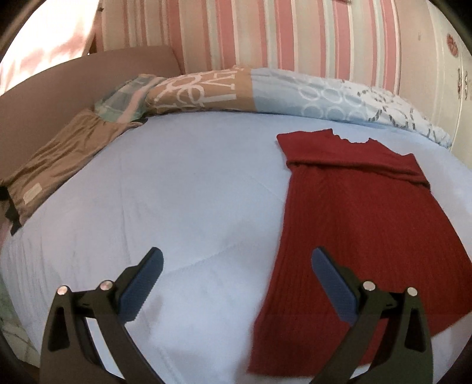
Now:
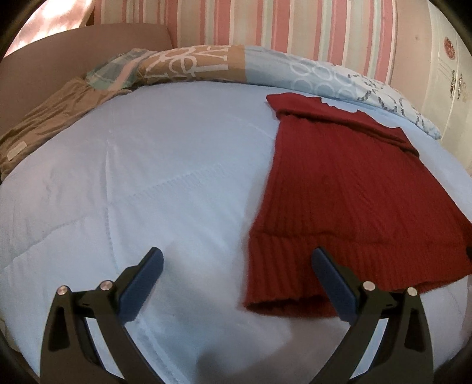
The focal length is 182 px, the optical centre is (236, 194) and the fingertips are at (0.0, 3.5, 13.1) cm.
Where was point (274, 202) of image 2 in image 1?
[283, 282]
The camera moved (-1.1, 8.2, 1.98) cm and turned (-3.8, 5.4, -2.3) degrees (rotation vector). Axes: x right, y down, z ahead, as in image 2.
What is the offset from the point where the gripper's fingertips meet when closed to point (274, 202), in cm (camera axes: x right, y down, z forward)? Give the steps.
Same point in image 1: (283, 282)
Lens distortion: too large to triangulate
Depth ≈ 15.2 cm
Right of the camera = (x - centre x) × depth / focal length = (274 - 236) × 15.2 / 182 = 3.2 cm
Down from the camera = (y - centre y) × depth / focal length = (202 - 194) × 15.2 / 182 = 0.7 cm
Offset = (right, down, depth) - fingertips = (3.2, 0.7, 15.2) - (0.0, 3.5, 13.1) = (3.2, -2.8, 2.1) cm
Between the fingers? no
